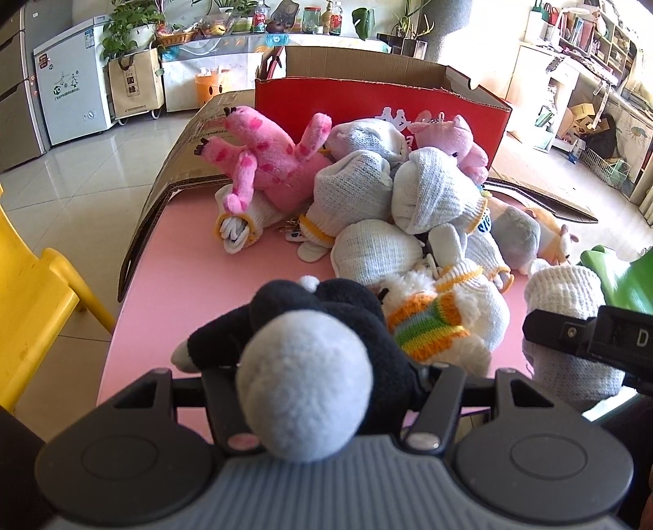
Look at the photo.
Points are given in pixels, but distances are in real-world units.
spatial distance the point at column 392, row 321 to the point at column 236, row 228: 0.168 m
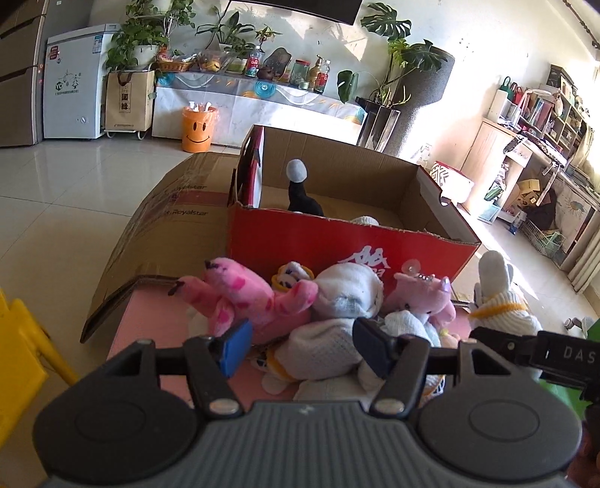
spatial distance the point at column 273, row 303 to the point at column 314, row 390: 0.091 m
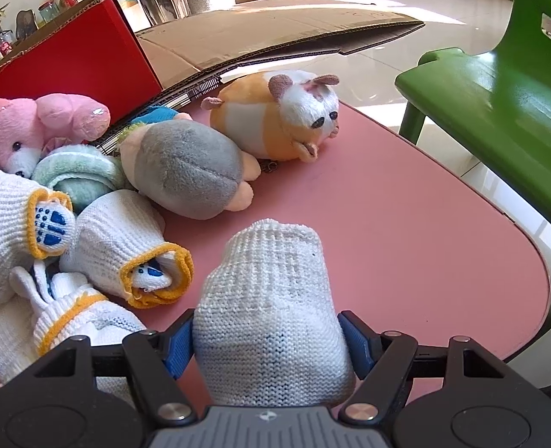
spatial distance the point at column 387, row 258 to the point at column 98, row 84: 0.267 m
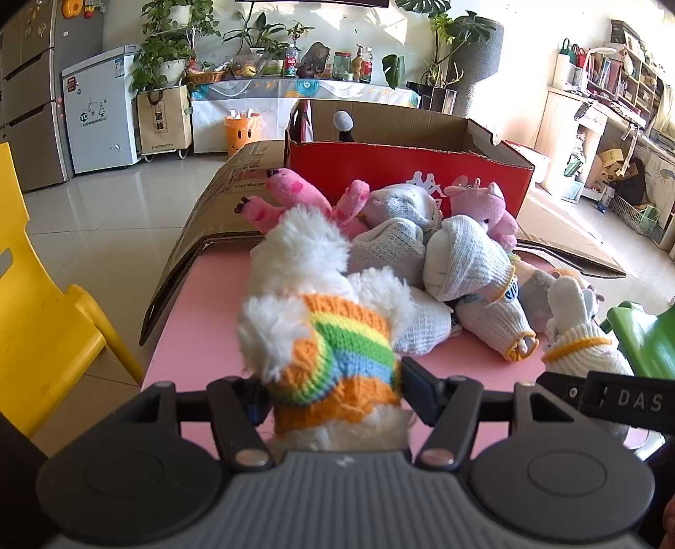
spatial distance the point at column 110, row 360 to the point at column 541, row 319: 0.754 m
